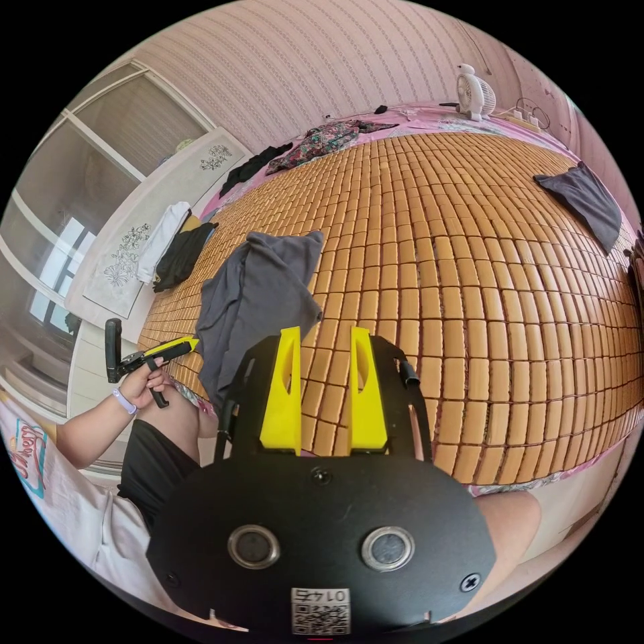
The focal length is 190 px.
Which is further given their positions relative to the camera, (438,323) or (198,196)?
(198,196)

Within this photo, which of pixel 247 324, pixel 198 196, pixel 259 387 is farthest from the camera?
pixel 198 196

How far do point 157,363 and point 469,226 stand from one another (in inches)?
22.45

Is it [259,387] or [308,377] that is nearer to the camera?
[259,387]

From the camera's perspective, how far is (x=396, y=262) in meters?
0.224

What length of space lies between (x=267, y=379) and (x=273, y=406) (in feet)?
0.048

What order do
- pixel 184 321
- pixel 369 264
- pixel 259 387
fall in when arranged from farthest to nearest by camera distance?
pixel 184 321, pixel 369 264, pixel 259 387

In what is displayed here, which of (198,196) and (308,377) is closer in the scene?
(308,377)

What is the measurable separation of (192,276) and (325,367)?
0.636m

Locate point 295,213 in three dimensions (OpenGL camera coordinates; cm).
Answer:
(-6.5, 26.7, -39.7)

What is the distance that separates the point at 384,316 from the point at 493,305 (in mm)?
123

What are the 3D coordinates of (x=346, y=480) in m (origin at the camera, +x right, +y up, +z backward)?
(0.006, -0.042, -0.042)

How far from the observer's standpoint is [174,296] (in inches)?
23.41

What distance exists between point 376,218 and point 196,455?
64.5 cm

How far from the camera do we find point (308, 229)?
34.4 centimetres

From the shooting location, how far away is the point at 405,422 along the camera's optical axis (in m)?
0.062

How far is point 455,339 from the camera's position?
15.9 centimetres

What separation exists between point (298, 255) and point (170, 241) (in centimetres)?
62.0

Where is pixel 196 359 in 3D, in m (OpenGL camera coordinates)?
(-0.264, -0.068, -0.342)

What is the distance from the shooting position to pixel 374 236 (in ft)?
0.845

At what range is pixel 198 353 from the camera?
1.135ft

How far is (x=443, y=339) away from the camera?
16.6 centimetres

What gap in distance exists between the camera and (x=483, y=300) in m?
0.158
